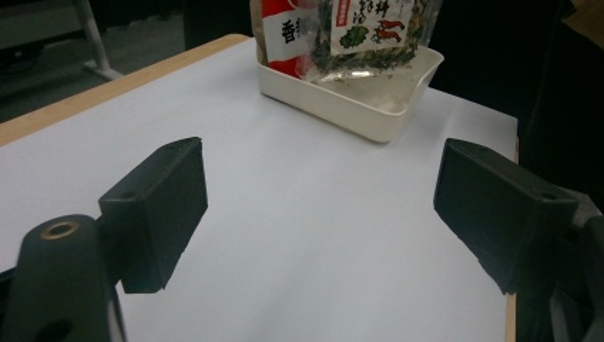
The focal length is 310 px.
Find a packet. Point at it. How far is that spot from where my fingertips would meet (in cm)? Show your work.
Where the fingertips would meet: at (315, 157), depth ≈ 10.8 cm
Packet: at (368, 33), depth ≈ 37.8 cm
Forward = object depth - fingertip depth = 37.8 - 10.8 = 27.0 cm
Right of the fingertips ≈ 7.7 cm
Down from the fingertips ≈ -16.4 cm
Straight-line distance = √(forward² + right² + down²) = √(27.0² + 7.7² + (-16.4)²) = 32.5 cm
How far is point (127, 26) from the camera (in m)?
2.135
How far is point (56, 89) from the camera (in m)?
1.533
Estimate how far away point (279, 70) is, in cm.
42.2
